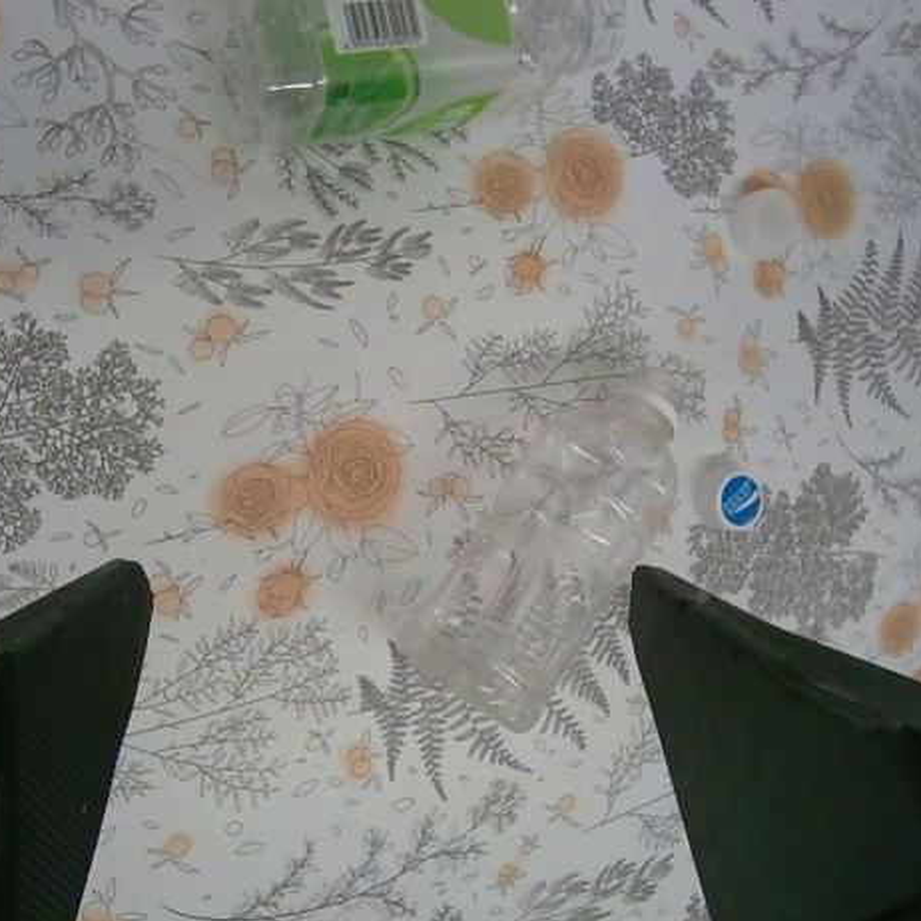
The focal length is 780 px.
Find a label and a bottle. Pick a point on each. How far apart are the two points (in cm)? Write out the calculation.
Label: at (411, 64), depth ≈ 26.5 cm
Bottle: at (571, 523), depth ≈ 35.6 cm
Difference across the image ≈ 17.8 cm
Depth difference = 35.6 - 26.5 = 9.1 cm
Straight-line distance = sqrt(difference across the image^2 + depth difference^2) = sqrt(17.8^2 + 9.1^2) = 20.0 cm
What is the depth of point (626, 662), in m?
0.373
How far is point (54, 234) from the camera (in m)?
0.281
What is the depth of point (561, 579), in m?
0.349
